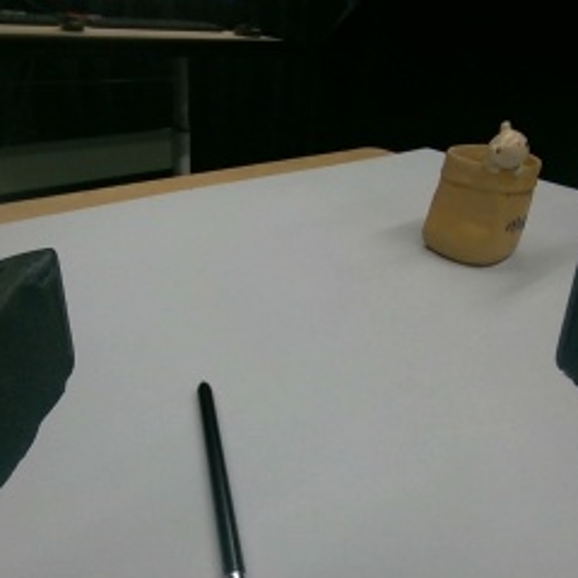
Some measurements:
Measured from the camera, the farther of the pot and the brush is the pot.
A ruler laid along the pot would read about 108 millimeters.
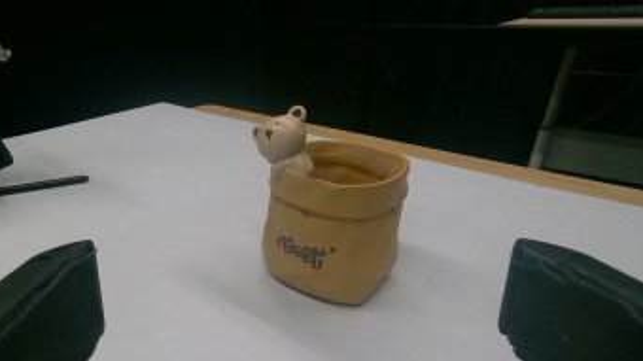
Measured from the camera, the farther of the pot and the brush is the brush.
